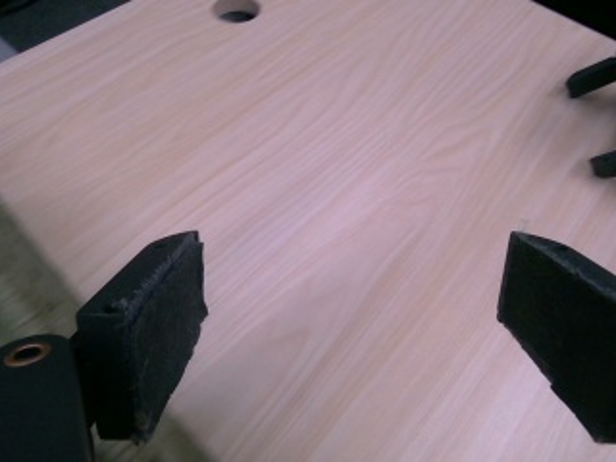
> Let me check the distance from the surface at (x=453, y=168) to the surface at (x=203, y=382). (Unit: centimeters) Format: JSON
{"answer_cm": 24.6}
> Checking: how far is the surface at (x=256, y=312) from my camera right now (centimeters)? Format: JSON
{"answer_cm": 27.0}
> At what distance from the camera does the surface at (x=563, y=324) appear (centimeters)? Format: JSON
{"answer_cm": 7.8}
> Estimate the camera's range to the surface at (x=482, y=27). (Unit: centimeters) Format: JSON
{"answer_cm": 43.5}
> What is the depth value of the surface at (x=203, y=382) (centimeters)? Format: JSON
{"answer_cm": 24.8}
